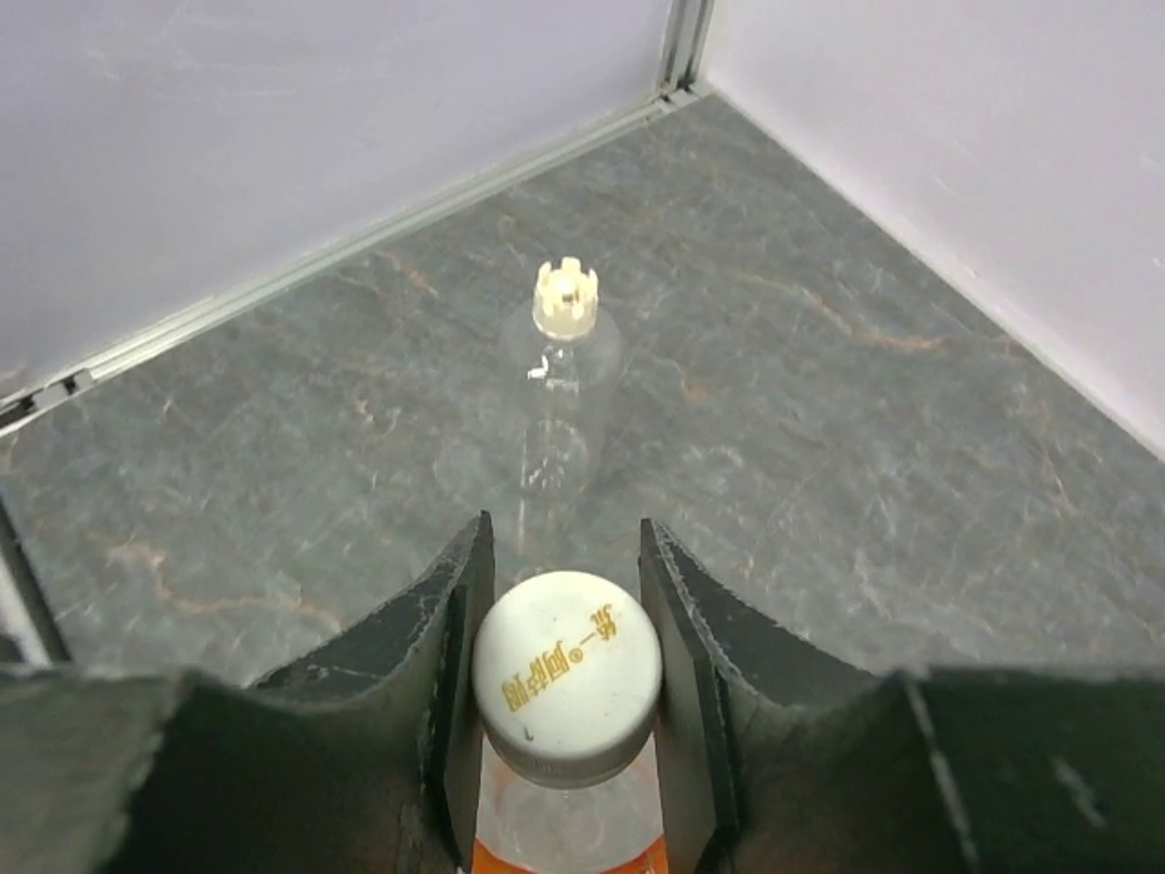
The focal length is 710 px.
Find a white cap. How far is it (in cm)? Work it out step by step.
Location: (568, 665)
Opposite edges: (567, 572), (567, 787)
Size in the image = 787 - 572 = 215 px
Real size ≈ 3.1 cm
Depth = focal length · real size / size in the image = 710 · 3.1 / 215 = 10.2 cm
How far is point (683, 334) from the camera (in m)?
0.57
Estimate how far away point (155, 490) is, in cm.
47.5
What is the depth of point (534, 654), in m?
0.11
